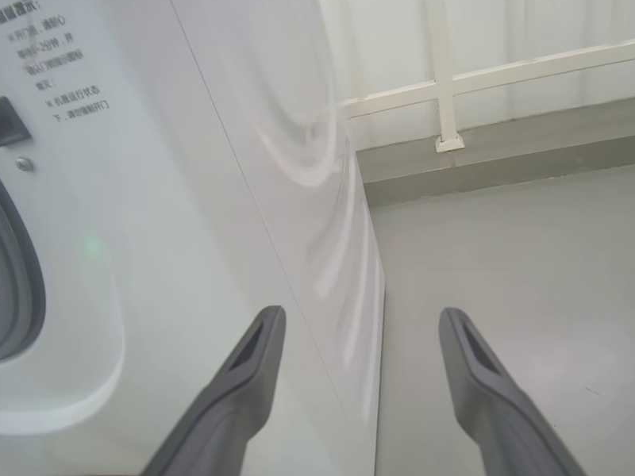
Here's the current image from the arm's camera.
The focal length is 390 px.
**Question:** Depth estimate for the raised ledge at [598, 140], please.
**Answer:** 35.6 in

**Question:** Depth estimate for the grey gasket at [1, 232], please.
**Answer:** 10.2 in

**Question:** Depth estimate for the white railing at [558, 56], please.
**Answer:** 38.2 in

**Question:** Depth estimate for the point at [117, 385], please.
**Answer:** 12.1 in

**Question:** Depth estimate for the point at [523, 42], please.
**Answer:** 39.8 in

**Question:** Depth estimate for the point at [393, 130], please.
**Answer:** 47.1 in

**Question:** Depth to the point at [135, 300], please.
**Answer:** 9.8 in

